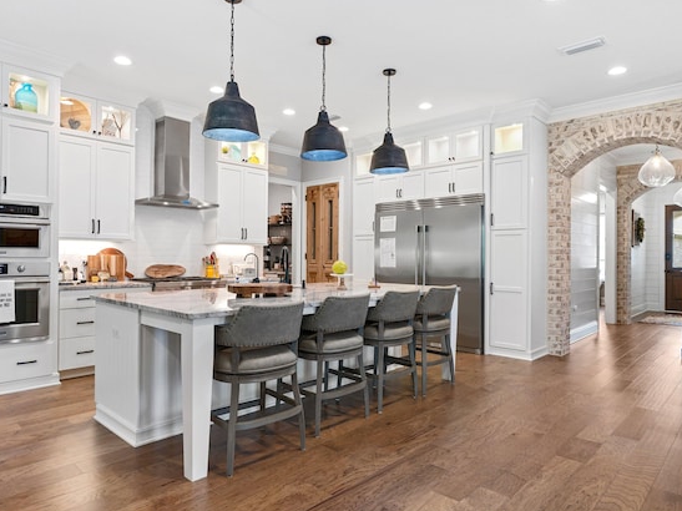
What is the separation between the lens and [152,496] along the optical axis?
2297mm

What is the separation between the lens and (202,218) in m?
6.20

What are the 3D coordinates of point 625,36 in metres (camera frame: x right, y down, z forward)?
(2.23, -1.72, 3.76)

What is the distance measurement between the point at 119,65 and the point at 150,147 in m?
1.32

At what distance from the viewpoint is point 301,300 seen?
9.73ft

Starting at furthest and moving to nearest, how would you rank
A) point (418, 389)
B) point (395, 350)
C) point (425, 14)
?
point (395, 350) → point (418, 389) → point (425, 14)

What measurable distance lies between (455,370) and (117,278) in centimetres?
372

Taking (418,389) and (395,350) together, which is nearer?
(418,389)

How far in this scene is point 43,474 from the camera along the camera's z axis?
99.2 inches

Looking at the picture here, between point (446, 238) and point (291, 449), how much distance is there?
149 inches

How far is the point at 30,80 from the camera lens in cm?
422

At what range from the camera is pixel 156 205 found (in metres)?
5.57

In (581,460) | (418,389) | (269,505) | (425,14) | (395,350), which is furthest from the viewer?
(395,350)

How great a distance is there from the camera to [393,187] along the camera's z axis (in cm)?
660

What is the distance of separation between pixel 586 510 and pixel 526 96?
4.26m

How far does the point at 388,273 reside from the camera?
660 cm

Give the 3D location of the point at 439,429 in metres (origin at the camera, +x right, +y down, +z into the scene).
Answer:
(0.66, 1.17, 3.24)

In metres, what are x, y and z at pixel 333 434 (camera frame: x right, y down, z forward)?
(-0.05, 1.17, 3.13)

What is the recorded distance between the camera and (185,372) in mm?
2500

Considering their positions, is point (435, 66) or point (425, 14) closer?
point (425, 14)

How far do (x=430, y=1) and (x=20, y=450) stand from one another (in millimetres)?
3866

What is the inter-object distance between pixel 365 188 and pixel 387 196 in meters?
0.45

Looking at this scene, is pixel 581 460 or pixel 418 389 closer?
pixel 581 460
